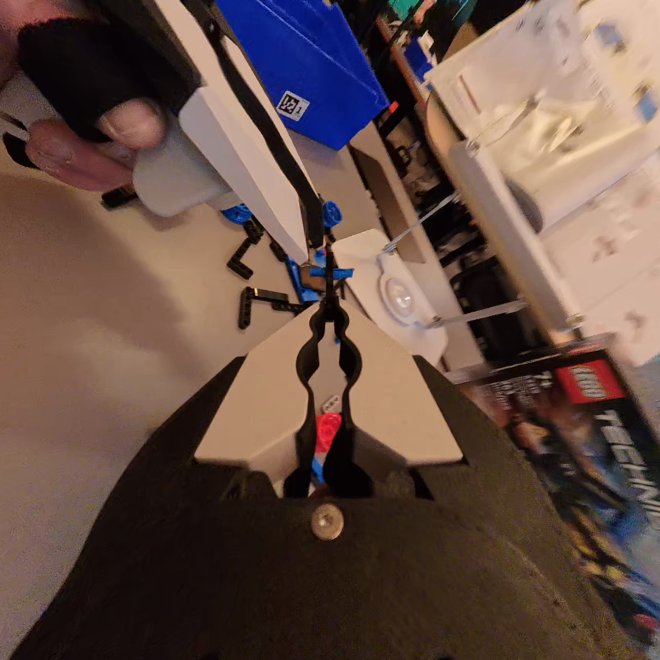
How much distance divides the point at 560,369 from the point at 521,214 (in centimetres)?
14.6

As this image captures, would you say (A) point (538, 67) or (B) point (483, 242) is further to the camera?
(B) point (483, 242)

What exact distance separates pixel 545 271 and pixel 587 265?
5.0 cm

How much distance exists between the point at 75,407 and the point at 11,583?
0.072 meters

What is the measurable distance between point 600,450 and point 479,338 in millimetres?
1232

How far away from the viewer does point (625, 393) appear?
0.198 meters

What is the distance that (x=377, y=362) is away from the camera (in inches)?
3.62

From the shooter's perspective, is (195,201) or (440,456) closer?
(440,456)

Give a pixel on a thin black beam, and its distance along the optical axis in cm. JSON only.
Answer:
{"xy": [328, 282], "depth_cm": 14.8}

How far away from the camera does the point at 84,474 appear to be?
0.465 ft

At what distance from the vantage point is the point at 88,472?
0.143 meters

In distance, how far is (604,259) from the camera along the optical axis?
0.268 meters

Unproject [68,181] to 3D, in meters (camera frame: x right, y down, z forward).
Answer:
(-0.125, -0.071, 0.133)

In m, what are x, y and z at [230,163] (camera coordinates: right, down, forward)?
(-0.035, -0.059, 0.097)

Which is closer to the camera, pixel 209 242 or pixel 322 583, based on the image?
pixel 322 583

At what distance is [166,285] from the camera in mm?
206

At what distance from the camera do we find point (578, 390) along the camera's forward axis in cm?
21.7

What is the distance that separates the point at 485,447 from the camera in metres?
0.067
